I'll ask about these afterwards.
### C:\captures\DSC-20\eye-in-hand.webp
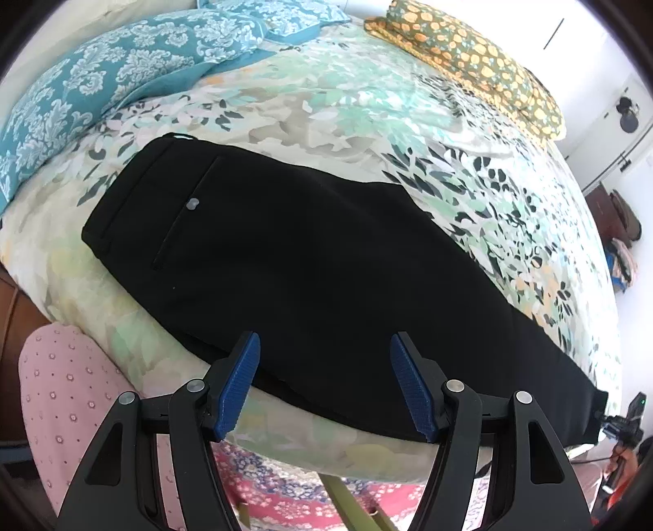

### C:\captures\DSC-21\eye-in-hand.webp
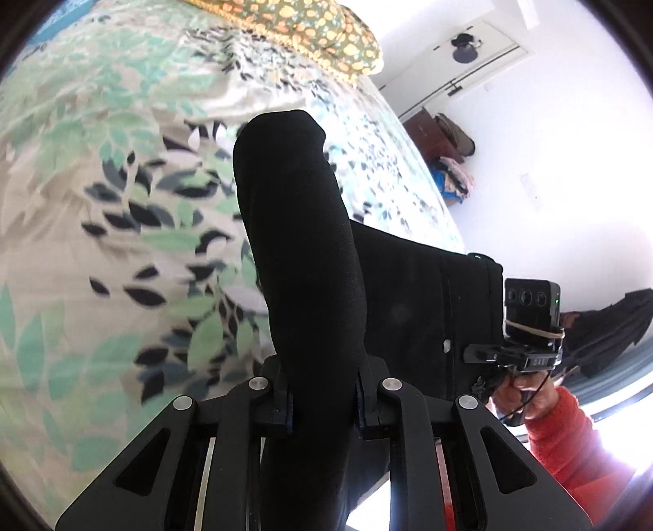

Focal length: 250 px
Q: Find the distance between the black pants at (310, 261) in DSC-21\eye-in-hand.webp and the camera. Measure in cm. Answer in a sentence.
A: The black pants at (310, 261) in DSC-21\eye-in-hand.webp appears at a camera distance of 9 cm.
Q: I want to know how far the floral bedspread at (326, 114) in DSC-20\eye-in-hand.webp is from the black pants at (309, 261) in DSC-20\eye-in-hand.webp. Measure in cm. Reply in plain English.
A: Straight-line distance, the floral bedspread at (326, 114) in DSC-20\eye-in-hand.webp to the black pants at (309, 261) in DSC-20\eye-in-hand.webp: 29 cm.
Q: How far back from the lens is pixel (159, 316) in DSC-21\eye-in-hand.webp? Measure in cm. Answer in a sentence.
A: The camera sees pixel (159, 316) in DSC-21\eye-in-hand.webp at a depth of 19 cm.
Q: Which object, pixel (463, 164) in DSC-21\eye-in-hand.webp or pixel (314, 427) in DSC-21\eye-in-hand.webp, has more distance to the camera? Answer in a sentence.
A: Between pixel (463, 164) in DSC-21\eye-in-hand.webp and pixel (314, 427) in DSC-21\eye-in-hand.webp, the one lying at greater depth is pixel (463, 164) in DSC-21\eye-in-hand.webp.
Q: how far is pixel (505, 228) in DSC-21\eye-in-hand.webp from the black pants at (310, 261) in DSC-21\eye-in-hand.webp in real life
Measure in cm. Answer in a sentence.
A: A string stretched from the black pants at (310, 261) in DSC-21\eye-in-hand.webp to pixel (505, 228) in DSC-21\eye-in-hand.webp would measure 225 cm.
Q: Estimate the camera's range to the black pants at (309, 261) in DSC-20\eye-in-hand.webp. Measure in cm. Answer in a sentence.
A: Seen from the camera, the black pants at (309, 261) in DSC-20\eye-in-hand.webp lies at a depth of 23 cm.
